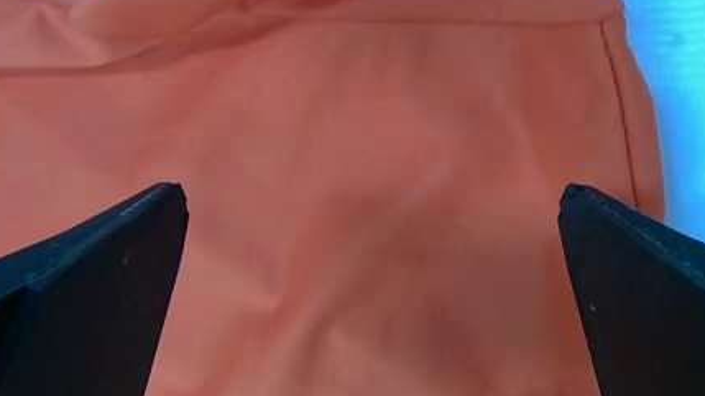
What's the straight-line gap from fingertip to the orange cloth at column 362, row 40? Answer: 67 mm.
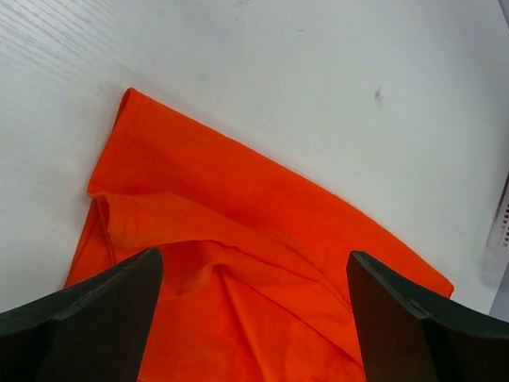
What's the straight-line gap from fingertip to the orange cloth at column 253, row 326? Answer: 228 mm.
